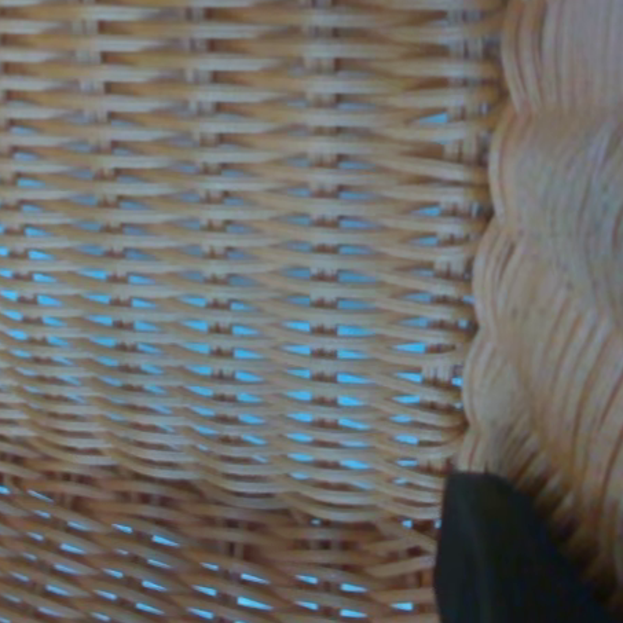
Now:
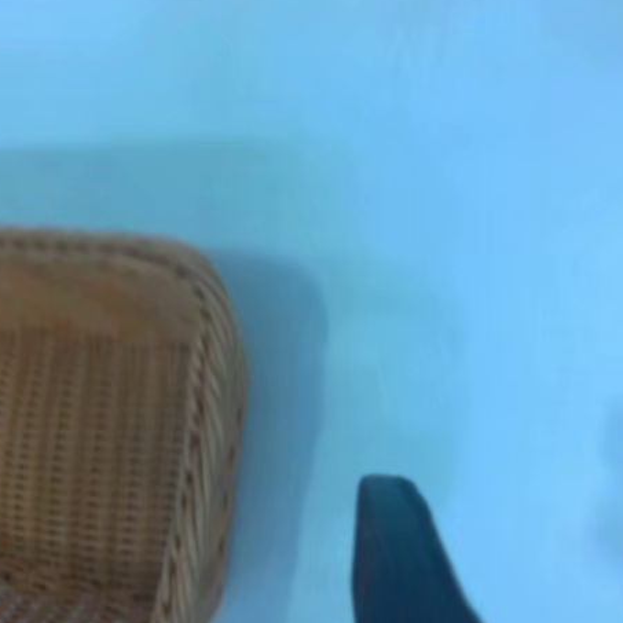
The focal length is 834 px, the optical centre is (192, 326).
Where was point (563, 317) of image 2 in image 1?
out of view
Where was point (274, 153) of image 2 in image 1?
out of view
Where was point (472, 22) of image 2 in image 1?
out of view
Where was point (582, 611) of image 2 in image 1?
out of view
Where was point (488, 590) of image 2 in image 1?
out of view
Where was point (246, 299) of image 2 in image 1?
out of view
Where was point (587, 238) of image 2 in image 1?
out of view
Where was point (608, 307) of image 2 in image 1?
out of view
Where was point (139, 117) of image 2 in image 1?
out of view
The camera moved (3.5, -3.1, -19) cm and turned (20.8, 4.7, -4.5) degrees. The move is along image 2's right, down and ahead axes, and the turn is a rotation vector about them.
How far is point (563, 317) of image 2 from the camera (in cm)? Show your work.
In image 1: out of view, so can't triangulate
Depth ≈ 34.2 cm
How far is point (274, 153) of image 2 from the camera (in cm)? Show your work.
In image 1: out of view, so can't triangulate
Depth ≈ 41.2 cm
